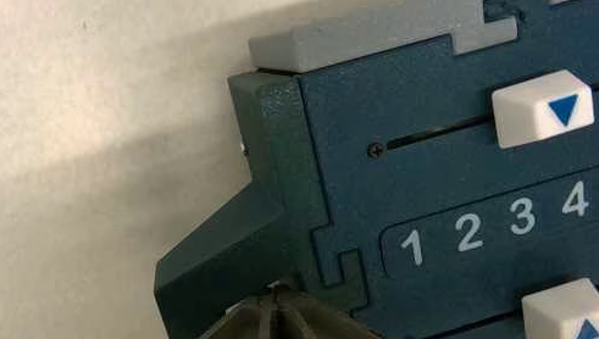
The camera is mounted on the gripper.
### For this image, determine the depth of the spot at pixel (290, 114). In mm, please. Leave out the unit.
129

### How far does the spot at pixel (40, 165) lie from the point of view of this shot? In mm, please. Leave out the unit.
190

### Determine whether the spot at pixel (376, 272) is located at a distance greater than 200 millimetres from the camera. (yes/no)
no

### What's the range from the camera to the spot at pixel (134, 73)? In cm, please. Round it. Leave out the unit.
19

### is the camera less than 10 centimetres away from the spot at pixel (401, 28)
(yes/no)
no

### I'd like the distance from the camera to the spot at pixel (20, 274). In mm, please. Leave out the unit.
195

